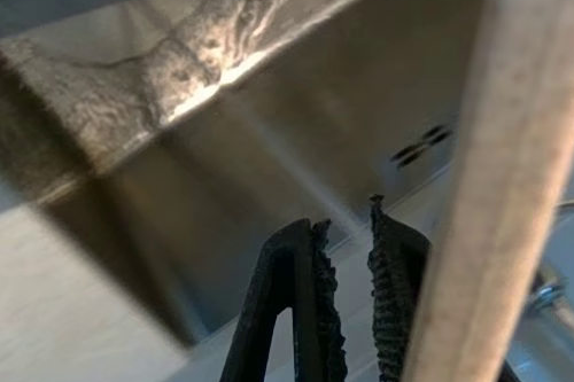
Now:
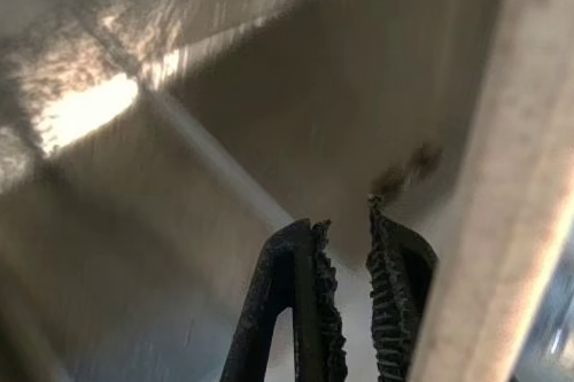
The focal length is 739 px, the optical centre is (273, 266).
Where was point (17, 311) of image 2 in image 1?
[144, 240]
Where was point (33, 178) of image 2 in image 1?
[154, 146]
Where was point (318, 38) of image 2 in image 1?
[364, 37]
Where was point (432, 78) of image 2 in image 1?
[448, 70]
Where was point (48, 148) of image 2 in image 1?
[164, 124]
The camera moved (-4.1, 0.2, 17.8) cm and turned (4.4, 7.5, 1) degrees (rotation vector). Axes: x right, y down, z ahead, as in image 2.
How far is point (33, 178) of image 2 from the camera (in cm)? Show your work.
Match in image 1: (154, 146)
Lens distortion: small
Without the rotation = (154, 146) rotated by (-4.4, -7.5, -1) degrees = (52, 204)
Parallax in y = 204 - 178 = 26 px
Pixels from centre = 204 - 266 = -62 px
Depth = (focal length · move down - pixels from centre · move ahead) / parallax = (739 · 0.2 - (-62) · 17.8) / 26 = (147.8 - (-1103.6)) / 26 = 1251.4 / 26 = 48.1 cm
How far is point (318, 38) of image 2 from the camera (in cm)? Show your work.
Match in image 1: (364, 37)
Lens distortion: small
Without the rotation = (364, 37) rotated by (-4.4, -7.5, -1) degrees = (263, 99)
Parallax in y = 99 - 38 = 61 px
Pixels from centre = 99 - 266 = -167 px
Depth = (focal length · move down - pixels from centre · move ahead) / parallax = (739 · 0.2 - (-167) · 17.8) / 61 = (147.8 - (-2972.6)) / 61 = 3120.4 / 61 = 51.2 cm
